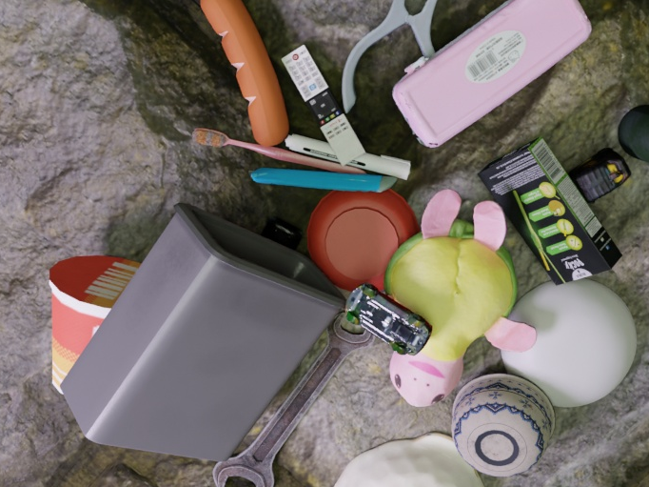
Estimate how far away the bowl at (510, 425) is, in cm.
95.1
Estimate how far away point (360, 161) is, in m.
0.899
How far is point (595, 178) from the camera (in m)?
0.866
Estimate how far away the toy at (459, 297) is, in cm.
91.5
